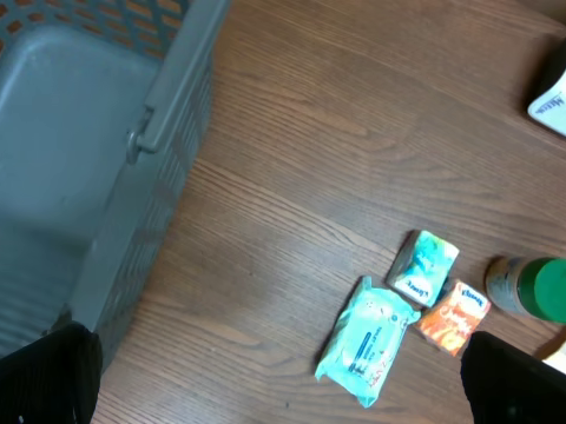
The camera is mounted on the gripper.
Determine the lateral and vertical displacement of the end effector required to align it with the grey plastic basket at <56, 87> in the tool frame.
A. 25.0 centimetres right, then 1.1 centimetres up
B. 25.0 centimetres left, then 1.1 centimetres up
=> B. 25.0 centimetres left, then 1.1 centimetres up
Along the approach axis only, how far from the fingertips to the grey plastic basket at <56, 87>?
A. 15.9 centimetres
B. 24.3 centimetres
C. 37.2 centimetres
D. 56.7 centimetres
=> C. 37.2 centimetres
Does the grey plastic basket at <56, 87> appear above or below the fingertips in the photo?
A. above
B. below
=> A. above
